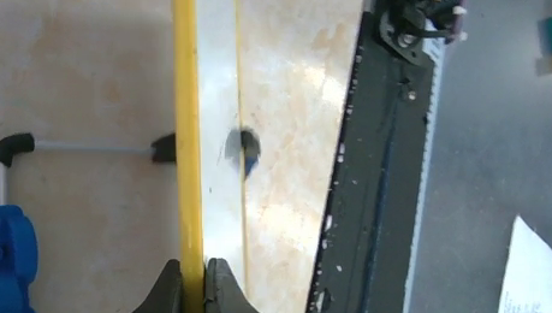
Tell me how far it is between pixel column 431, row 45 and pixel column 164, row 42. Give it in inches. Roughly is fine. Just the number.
13

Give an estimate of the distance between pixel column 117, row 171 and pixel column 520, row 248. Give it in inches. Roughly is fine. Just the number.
21

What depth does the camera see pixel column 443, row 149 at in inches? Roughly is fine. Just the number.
23

